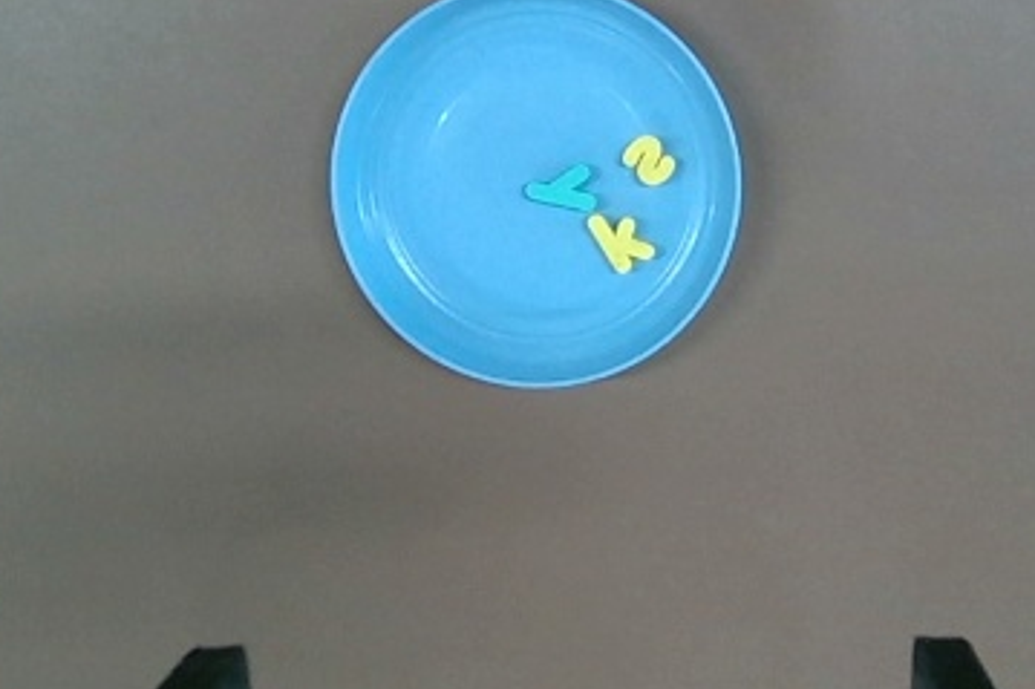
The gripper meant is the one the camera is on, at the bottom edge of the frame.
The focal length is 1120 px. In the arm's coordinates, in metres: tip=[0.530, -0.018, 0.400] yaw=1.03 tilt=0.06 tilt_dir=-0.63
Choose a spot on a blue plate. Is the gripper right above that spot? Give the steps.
Blue plate: at (523, 82)
Spot straight below the gripper: (642, 246)
Offset right in the picture: about -0.057 m
Offset up in the picture: about 0.081 m
Picture right, in the arm's axes = (cos(yaw), sin(yaw)) = (cos(1.03), sin(1.03)) = (0.515, 0.857)
Picture up, in the arm's axes = (-sin(yaw), cos(yaw)) = (-0.857, 0.515)
Move = offset right * picture right + offset up * picture up = -0.057 * (0.515, 0.857) + 0.081 * (-0.857, 0.515) = (-0.099, -0.007) m
Target = tip + move = (0.530, -0.018) + (-0.099, -0.007) = (0.431, -0.025) m
Distance to move = sqrt((-0.099)^2 + (-0.007)^2) = 0.099 m
Lined up (within 0.02 m)? 0.099 >= 0.02, so no
